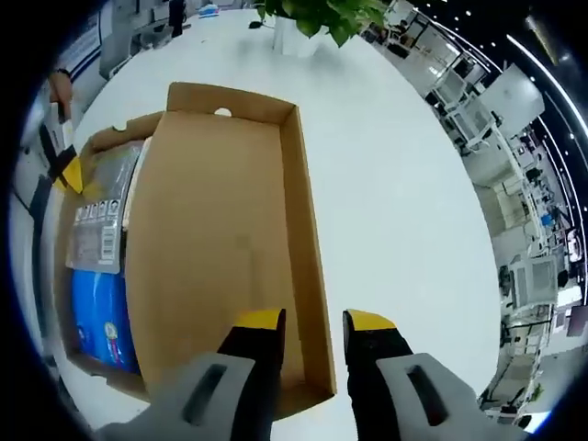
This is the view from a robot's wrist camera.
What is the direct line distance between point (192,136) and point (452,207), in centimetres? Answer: 50.8 cm.
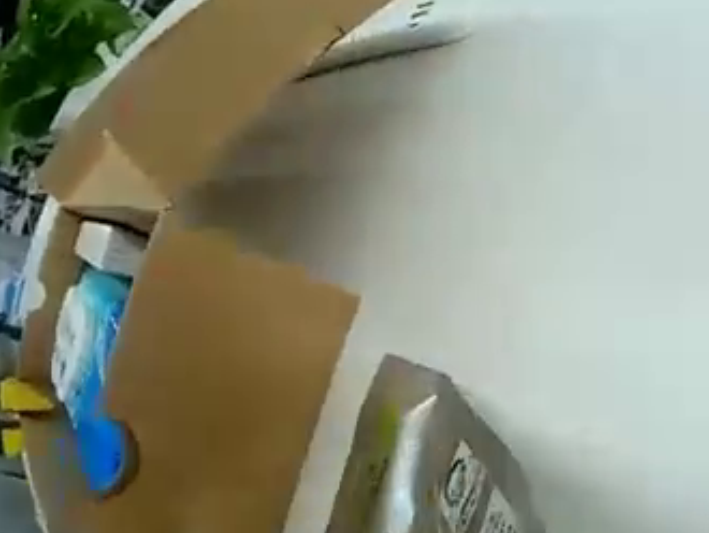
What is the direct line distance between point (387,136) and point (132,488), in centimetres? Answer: 18.2 cm.
